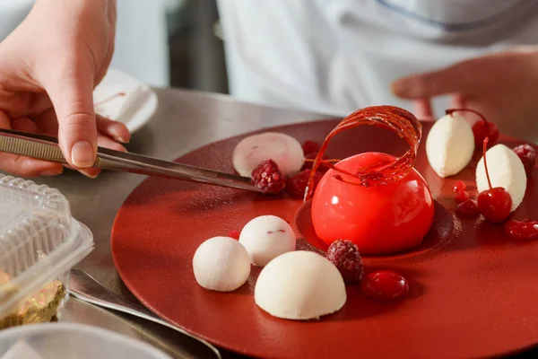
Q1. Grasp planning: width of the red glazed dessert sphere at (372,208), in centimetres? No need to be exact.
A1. 6

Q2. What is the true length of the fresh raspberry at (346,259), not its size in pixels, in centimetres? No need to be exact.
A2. 2

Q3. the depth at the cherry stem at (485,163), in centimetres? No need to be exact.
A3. 60

